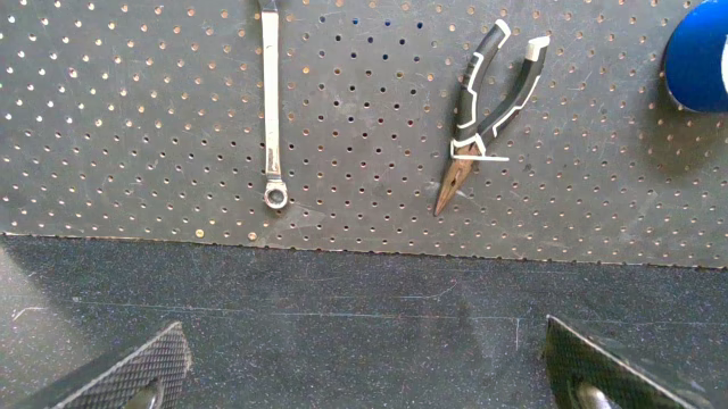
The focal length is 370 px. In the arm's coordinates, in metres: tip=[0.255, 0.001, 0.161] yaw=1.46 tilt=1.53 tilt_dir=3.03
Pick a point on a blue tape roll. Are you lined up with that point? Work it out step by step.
Blue tape roll: at (696, 61)
Where the gripper would land if it went straight down: below the image
Offset right in the image ≈ 0.244 m
Offset up in the image ≈ 0.250 m
Image right, in the arm's axes = (cos(yaw), sin(yaw)) = (cos(1.46), sin(1.46)) = (0.111, 0.994)
Image up, in the arm's axes = (-sin(yaw), cos(yaw)) = (-0.994, 0.111)
Move = offset right * image right + offset up * image up = 0.244 * (0.111, 0.994) + 0.250 * (-0.994, 0.111) = (-0.221, 0.270) m
Target = tip + move = (0.255, 0.001) + (-0.221, 0.270) = (0.034, 0.271) m
Distance to move = sqrt((-0.221)^2 + 0.270^2) = 0.349 m
Lined up (within 0.02 m)? 0.349 >= 0.02, so no
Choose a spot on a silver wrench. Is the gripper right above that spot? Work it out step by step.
Silver wrench: at (271, 108)
Where the gripper would land if it went straight down: below the image
Offset right in the image ≈ -0.088 m
Offset up in the image ≈ 0.241 m
Image right, in the arm's axes = (cos(yaw), sin(yaw)) = (cos(1.46), sin(1.46)) = (0.111, 0.994)
Image up, in the arm's axes = (-sin(yaw), cos(yaw)) = (-0.994, 0.111)
Move = offset right * image right + offset up * image up = -0.088 * (0.111, 0.994) + 0.241 * (-0.994, 0.111) = (-0.249, -0.061) m
Target = tip + move = (0.255, 0.001) + (-0.249, -0.061) = (0.006, -0.060) m
Distance to move = sqrt((-0.249)^2 + (-0.061)^2) = 0.256 m
Lined up (within 0.02 m)? 0.256 >= 0.02, so no
